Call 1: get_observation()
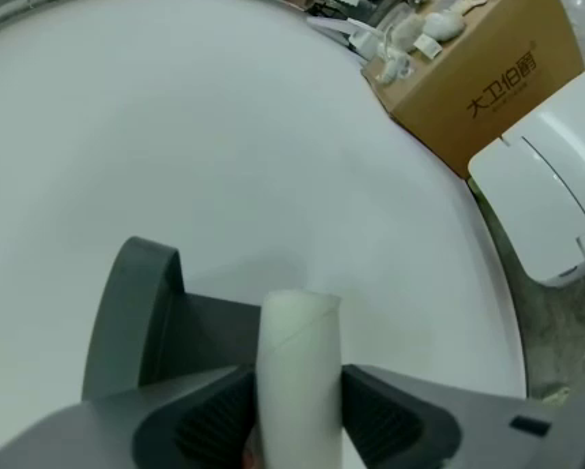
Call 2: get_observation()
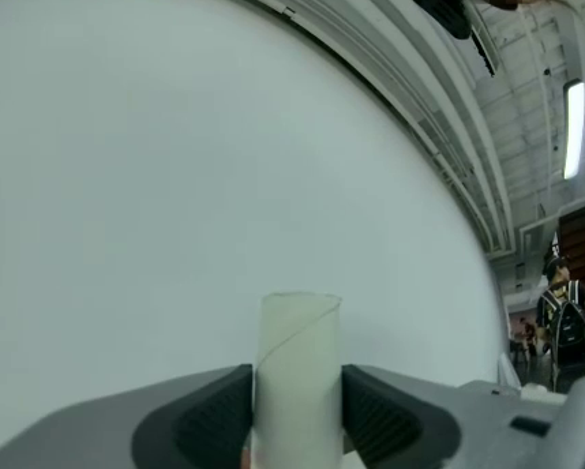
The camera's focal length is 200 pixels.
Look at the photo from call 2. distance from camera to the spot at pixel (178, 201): 202 millimetres
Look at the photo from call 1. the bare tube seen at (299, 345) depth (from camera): 82 millimetres
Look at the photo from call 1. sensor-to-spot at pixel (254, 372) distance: 84 millimetres
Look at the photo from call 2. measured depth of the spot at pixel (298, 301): 102 millimetres
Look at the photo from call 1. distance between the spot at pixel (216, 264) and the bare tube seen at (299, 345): 96 millimetres
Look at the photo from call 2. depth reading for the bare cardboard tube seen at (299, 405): 82 millimetres
